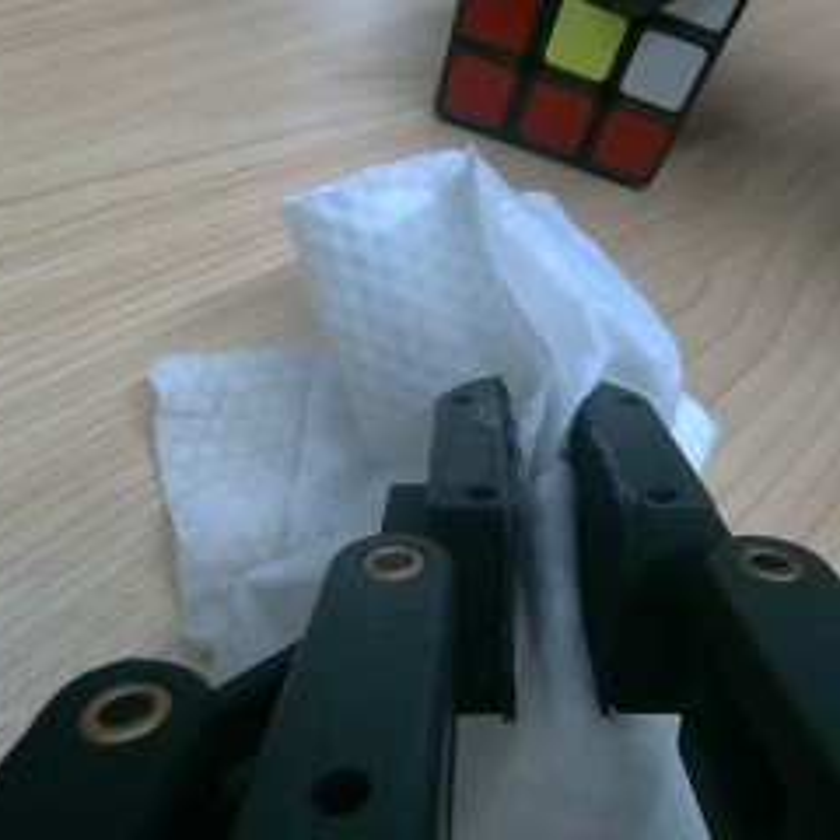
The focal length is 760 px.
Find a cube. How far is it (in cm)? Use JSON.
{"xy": [575, 75], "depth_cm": 16.6}
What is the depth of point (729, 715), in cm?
6.3
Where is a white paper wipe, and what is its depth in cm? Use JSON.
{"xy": [467, 288], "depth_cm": 9.4}
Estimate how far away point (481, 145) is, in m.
0.182
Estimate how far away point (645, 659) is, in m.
0.075
